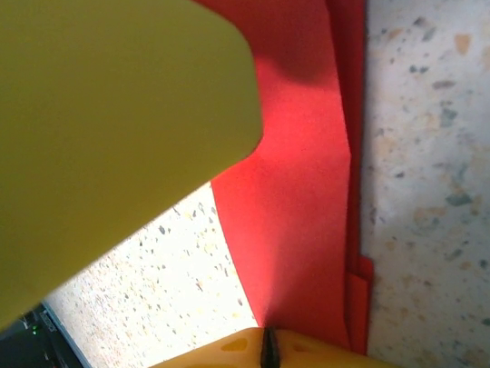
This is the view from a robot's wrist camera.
How far is the red sheet at (288,203) from where the fingertips are in millimeters? Format: JSON -> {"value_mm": 42}
